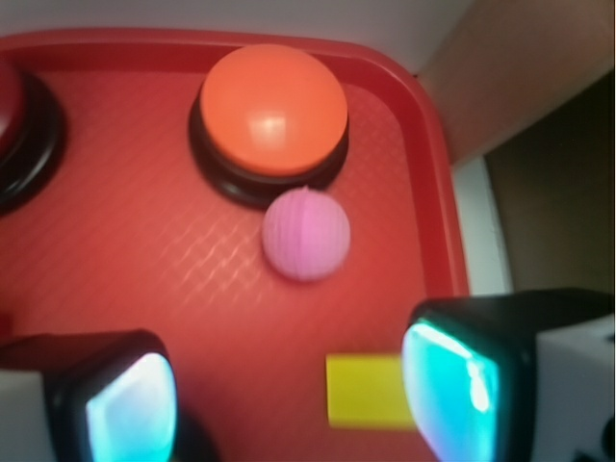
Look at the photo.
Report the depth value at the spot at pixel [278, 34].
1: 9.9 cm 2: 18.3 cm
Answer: 2
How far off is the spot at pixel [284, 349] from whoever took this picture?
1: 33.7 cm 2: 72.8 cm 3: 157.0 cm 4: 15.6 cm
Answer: 4
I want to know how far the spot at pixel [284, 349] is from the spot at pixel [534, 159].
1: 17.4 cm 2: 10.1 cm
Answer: 1
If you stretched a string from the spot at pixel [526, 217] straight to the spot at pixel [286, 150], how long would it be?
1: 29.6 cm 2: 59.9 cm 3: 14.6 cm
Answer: 3
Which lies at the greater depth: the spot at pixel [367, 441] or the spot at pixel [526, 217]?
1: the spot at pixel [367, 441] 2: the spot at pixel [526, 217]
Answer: 2
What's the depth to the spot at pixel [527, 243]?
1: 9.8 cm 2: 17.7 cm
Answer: 2
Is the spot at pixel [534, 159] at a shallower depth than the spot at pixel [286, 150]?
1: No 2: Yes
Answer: 1
